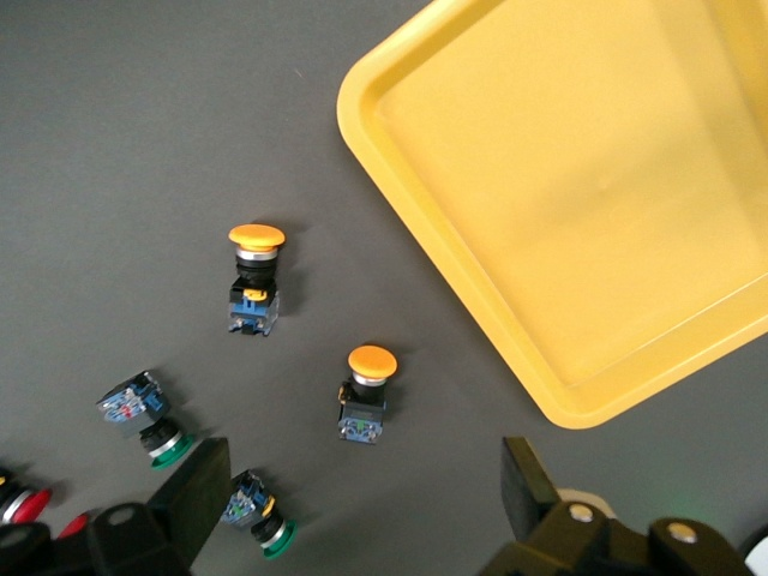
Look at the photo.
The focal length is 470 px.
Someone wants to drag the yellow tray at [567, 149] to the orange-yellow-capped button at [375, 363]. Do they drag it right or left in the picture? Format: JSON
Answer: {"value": "left"}
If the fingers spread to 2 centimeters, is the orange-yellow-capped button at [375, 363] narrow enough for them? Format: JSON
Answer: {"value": false}
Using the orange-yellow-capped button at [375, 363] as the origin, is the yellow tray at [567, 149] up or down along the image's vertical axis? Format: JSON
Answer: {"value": "up"}
